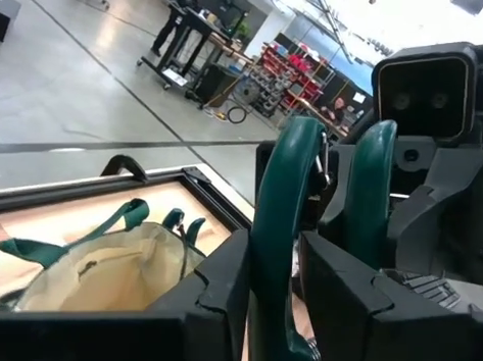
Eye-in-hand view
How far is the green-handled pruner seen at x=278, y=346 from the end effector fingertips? It's 1.2 in.
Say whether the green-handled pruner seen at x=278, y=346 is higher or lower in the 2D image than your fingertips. In the 2D image, the green-handled pruner seen at x=278, y=346 appears lower than the fingertips.
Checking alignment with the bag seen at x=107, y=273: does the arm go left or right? Confirmed: left.
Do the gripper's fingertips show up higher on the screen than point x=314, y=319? Yes.
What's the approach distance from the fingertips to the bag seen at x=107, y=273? 7.0 in ahead.
